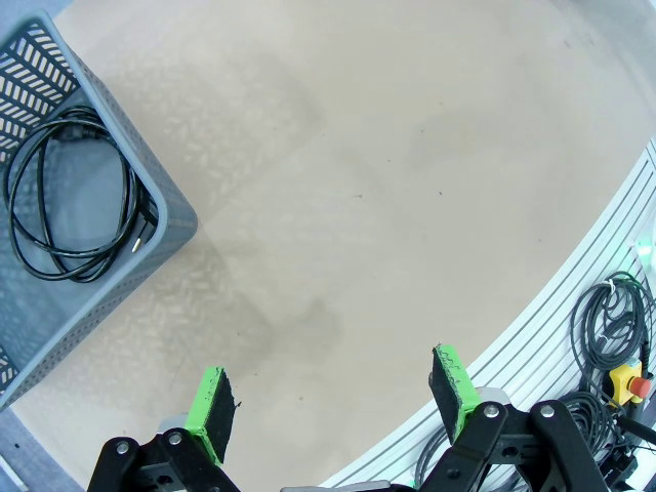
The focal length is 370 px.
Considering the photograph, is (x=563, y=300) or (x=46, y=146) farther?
(x=563, y=300)

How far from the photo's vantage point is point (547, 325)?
0.530 metres

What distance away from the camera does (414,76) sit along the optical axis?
0.333 metres

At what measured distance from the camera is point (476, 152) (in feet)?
1.132

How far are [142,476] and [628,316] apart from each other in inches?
31.17

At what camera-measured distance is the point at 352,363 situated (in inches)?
13.43

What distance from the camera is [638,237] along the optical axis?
54.3 centimetres

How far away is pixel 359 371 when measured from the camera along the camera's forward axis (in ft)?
1.124

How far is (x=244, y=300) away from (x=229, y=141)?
0.144m

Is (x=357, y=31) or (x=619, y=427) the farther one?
(x=619, y=427)

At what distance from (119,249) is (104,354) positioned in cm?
10.9

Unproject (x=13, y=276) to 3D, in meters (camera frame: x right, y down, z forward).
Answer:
(-0.329, 0.027, 0.289)

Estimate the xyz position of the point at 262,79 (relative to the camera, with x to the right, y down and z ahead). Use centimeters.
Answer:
(-6.0, -15.9, 31.6)

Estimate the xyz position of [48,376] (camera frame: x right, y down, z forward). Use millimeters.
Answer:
(-303, 137, 305)

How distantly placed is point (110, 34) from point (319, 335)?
37.8cm

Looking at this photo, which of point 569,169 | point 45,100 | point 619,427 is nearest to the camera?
point 45,100

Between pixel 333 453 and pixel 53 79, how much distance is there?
463 mm

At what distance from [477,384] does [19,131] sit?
68.3cm

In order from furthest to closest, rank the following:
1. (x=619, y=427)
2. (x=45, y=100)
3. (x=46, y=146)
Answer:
(x=619, y=427) → (x=46, y=146) → (x=45, y=100)

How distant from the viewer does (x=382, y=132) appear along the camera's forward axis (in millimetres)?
332

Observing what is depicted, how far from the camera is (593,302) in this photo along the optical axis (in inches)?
20.75

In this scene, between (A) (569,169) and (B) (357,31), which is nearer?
(B) (357,31)

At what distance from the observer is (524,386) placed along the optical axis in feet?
1.748
